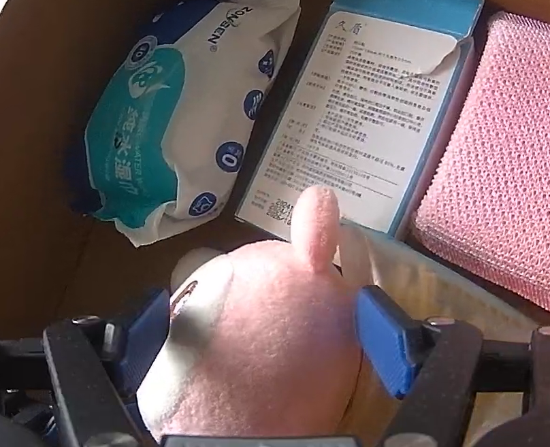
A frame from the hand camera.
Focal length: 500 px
The real-world distance between the surface at column 205, row 52 and the surface at column 472, row 217 is approximately 13 centimetres.
The estimated distance from the surface at column 287, row 185 to the surface at column 80, row 71 is 12 centimetres.
The real-world distance between the surface at column 281, row 343 and the surface at column 30, row 149 is approximately 16 centimetres.
Of the surface at column 472, row 217 and the surface at column 205, row 52, the lower depth value goes to the surface at column 472, row 217.
In this photo, of the surface at column 80, row 71 and the surface at column 281, row 343, the one closer to the camera is the surface at column 281, row 343.
Looking through the camera, the surface at column 178, row 144 is about 21 centimetres away.
